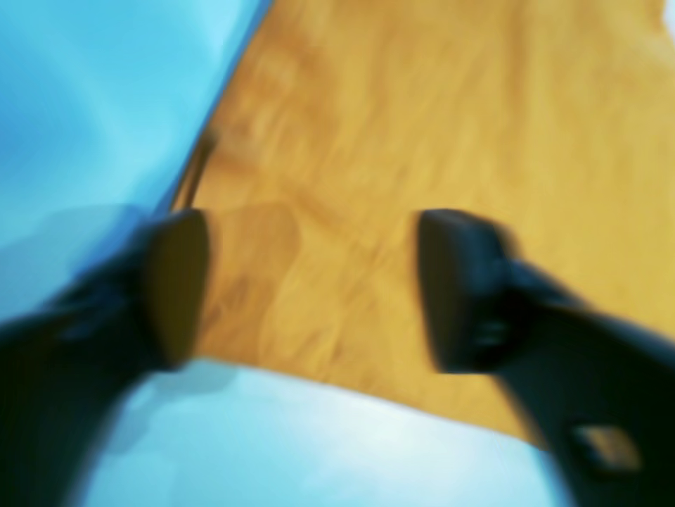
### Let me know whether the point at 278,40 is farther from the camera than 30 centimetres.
no

